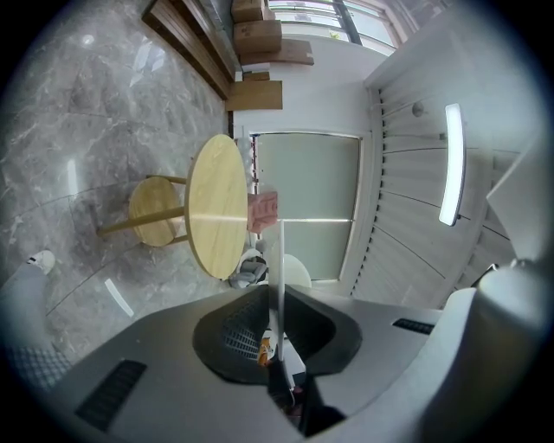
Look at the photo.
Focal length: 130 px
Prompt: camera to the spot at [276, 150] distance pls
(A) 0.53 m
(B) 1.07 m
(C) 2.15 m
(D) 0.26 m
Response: C

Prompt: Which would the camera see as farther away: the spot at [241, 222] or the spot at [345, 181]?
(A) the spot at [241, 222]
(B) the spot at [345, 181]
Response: B

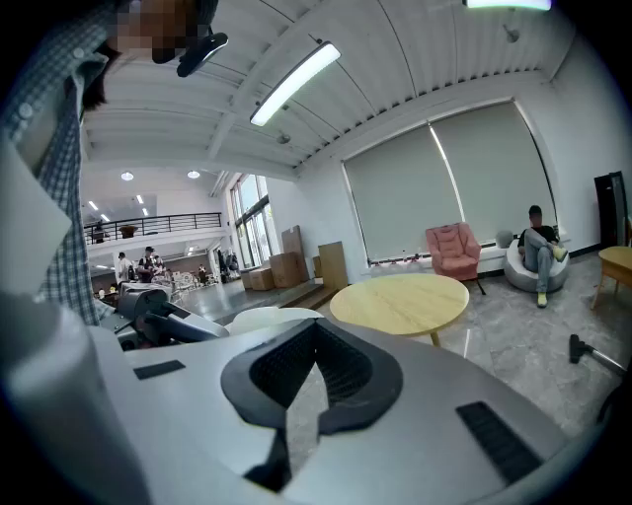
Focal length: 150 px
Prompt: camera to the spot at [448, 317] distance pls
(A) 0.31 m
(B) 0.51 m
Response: A

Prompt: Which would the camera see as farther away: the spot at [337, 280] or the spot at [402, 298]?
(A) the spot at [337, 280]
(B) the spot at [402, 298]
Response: A

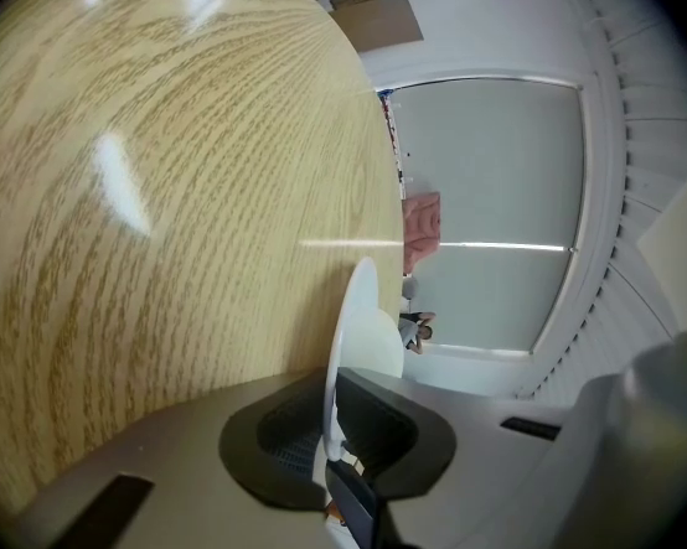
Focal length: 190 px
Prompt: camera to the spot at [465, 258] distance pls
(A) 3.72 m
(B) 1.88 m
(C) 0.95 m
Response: B

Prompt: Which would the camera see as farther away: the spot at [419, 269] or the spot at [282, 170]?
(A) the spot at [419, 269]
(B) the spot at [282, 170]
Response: A

